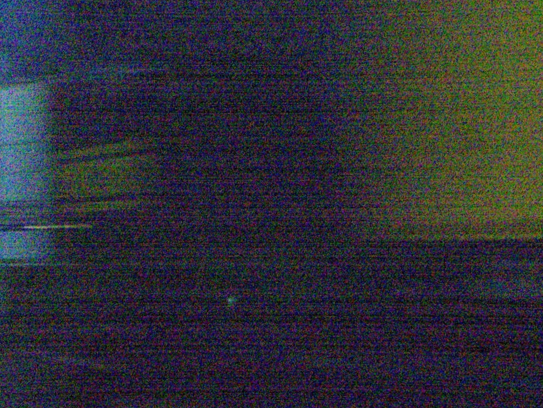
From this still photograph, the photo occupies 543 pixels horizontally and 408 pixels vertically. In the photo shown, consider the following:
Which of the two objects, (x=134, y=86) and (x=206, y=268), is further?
(x=134, y=86)

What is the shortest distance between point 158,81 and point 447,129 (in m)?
1.68

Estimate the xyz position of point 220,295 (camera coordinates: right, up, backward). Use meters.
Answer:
(-0.29, -0.50, -3.12)

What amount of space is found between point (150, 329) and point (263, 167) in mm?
1821

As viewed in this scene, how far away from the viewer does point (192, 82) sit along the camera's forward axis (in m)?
3.13

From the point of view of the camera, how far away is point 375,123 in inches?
162

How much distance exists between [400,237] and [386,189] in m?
1.42

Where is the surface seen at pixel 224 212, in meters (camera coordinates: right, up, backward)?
(-0.26, -0.05, -3.02)

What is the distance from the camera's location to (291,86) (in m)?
2.83

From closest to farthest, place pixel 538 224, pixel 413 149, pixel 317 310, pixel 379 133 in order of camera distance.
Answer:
pixel 538 224, pixel 413 149, pixel 317 310, pixel 379 133

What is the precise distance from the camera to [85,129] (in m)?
3.65

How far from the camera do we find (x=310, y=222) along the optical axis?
110 inches

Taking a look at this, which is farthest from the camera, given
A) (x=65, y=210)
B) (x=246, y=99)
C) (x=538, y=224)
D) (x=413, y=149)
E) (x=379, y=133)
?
(x=379, y=133)

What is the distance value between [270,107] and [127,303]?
1468mm

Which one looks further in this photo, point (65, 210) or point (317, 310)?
point (65, 210)

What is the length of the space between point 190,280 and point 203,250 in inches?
9.3

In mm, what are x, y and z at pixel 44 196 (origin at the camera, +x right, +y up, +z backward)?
(-1629, 51, -3897)

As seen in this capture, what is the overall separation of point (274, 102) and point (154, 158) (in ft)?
2.85

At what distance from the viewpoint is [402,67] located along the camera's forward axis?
256cm

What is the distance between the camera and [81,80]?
3.69m

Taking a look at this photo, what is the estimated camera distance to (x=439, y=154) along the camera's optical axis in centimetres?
245

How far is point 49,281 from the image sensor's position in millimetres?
3837

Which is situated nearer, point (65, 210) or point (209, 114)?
point (209, 114)
